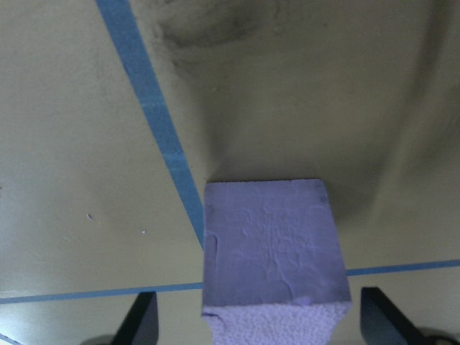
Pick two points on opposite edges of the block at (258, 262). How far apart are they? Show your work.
Physical size ≈ 5.5 cm
Edges: (204, 264), (342, 261)
Apparent size = √((342 - 204)² + (264 - 261)²) = 138 px
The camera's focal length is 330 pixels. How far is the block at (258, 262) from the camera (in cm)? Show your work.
Depth = focal length · physical size / apparent size = 330 · 5.5 / 138 = 13.2 cm
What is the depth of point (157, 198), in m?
0.17
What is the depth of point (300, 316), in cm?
13.1
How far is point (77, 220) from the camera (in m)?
0.19
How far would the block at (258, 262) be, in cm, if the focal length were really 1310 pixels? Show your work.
Depth = focal length · physical size / apparent size = 1310 · 5.5 / 138 = 52.2 cm
